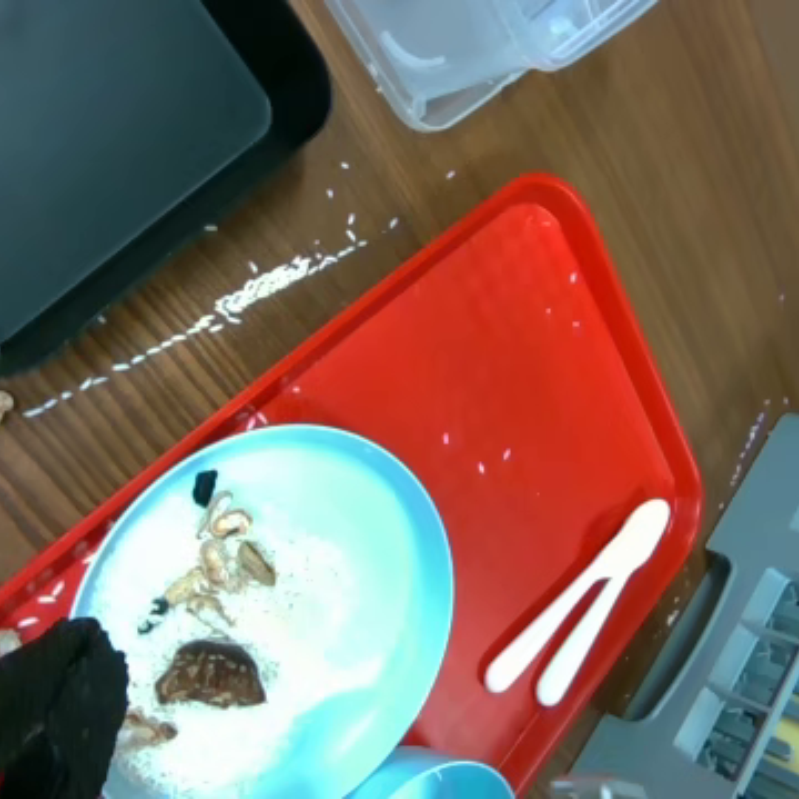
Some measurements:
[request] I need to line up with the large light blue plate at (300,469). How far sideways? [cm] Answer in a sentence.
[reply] Measured left/right from the fingertips, the large light blue plate sits 7.6 cm left.
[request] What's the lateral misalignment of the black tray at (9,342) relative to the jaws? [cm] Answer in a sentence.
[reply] The lateral shift required before the jaws line up with the black tray is 17.0 cm left.
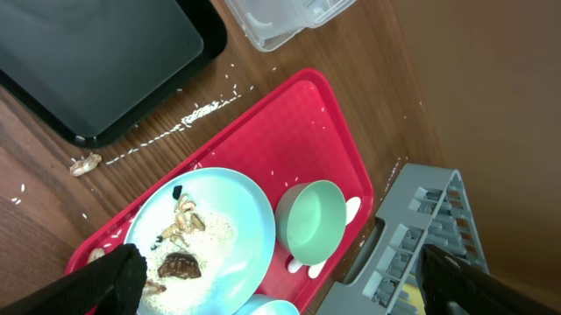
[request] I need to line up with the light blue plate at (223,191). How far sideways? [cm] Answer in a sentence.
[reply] Measured left/right from the fingertips, the light blue plate at (223,191) sits 6.8 cm left.
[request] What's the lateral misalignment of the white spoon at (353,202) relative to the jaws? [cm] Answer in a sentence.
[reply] The lateral shift required before the jaws line up with the white spoon at (353,202) is 12.8 cm right.
